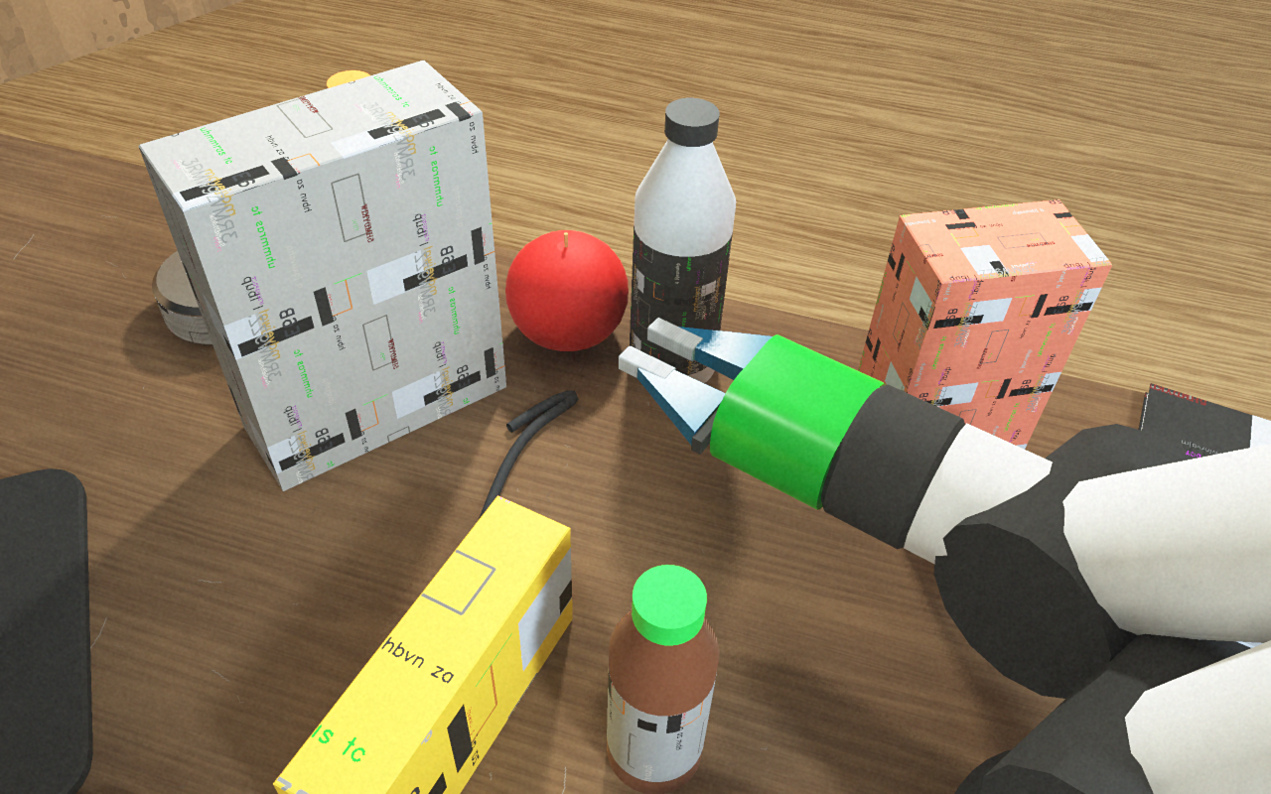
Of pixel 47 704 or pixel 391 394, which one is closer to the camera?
pixel 47 704

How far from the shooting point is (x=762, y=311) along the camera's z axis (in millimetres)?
741

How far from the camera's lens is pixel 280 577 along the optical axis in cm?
57.2

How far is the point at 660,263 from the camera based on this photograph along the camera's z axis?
606mm

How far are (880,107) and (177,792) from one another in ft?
7.731

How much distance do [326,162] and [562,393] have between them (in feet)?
0.762

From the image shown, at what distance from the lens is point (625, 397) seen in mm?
676

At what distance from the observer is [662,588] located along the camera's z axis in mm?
411

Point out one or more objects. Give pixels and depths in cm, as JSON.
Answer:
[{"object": "bottle", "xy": [682, 234], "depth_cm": 58.6}]

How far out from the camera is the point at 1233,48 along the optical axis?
2.773 m

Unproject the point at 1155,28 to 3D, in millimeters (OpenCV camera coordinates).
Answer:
(1460, -1036, 2841)

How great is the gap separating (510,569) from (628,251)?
5.392 feet

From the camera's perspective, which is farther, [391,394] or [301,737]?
[391,394]

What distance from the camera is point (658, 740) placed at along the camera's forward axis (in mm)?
450

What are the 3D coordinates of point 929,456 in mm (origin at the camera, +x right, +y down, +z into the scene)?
(133, 27, 458)

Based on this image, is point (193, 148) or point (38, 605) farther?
point (38, 605)

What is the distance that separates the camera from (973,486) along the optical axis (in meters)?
0.451

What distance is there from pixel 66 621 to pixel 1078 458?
517mm
